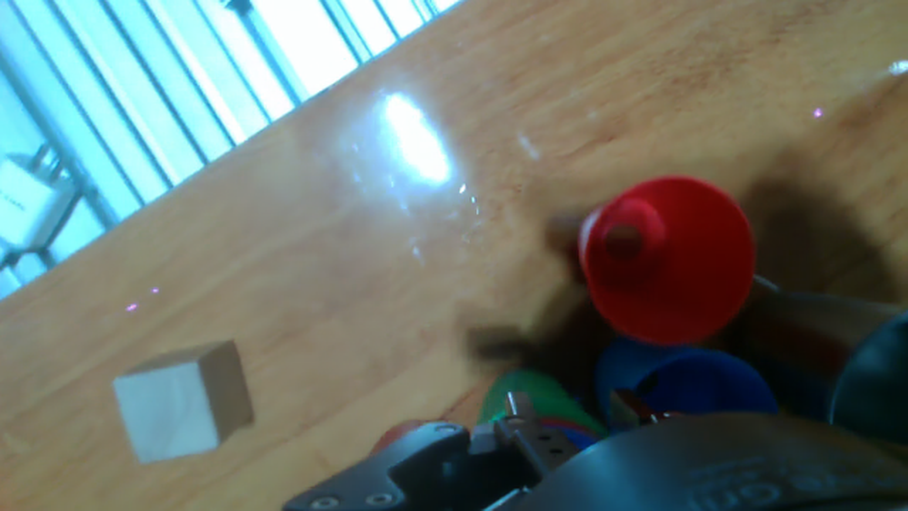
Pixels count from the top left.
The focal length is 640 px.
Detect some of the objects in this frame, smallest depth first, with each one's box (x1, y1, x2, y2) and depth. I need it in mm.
1. white wooden block: [114, 341, 253, 463]; 343 mm
2. white plastic device: [0, 159, 75, 251]; 362 mm
3. blue plastic cup: [594, 336, 777, 417]; 366 mm
4. red plastic cup: [579, 176, 755, 345]; 371 mm

